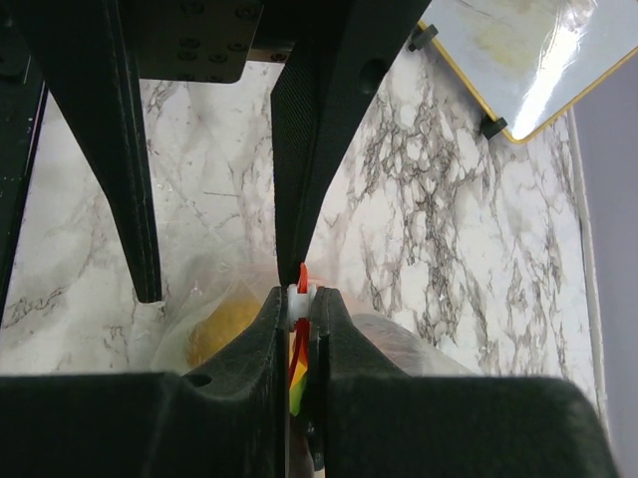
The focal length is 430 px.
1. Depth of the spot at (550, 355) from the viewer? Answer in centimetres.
56.5 cm
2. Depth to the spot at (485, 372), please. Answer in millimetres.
497 mm
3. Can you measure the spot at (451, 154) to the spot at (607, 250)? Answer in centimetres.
33.8 cm
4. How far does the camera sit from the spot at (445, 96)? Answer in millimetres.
551 mm
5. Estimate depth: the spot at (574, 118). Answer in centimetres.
72.3 cm
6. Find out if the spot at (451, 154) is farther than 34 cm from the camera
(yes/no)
yes
